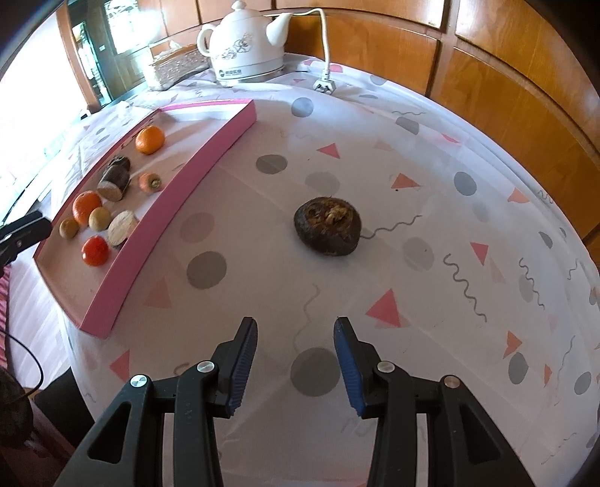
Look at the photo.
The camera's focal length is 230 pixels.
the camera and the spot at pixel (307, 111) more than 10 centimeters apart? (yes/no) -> Yes.
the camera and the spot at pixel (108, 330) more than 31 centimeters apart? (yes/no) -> No.
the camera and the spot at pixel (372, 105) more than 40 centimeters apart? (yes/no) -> No.
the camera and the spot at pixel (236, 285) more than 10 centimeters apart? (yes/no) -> Yes.
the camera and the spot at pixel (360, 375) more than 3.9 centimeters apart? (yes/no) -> Yes.
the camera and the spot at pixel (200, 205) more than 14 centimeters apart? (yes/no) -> Yes.
